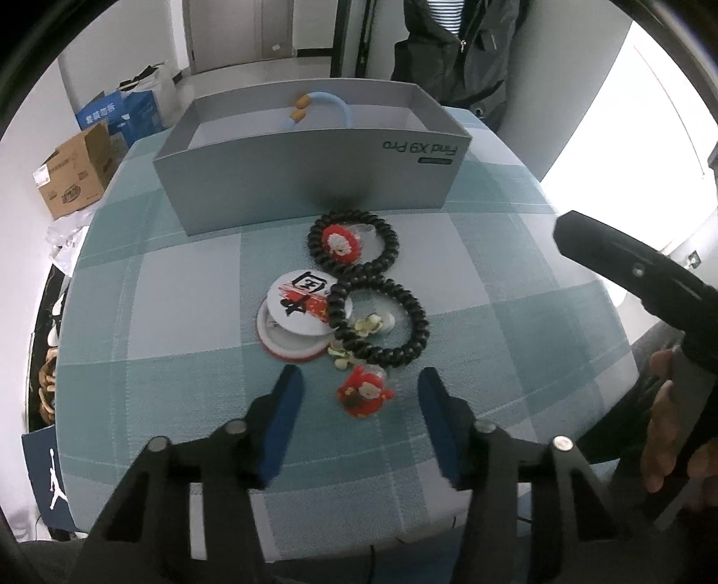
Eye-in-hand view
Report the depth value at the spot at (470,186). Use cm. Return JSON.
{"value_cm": 20.4}
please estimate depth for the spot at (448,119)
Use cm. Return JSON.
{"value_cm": 14.4}
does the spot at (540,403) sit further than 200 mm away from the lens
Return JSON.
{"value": false}
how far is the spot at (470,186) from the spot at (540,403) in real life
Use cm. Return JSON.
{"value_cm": 17.4}
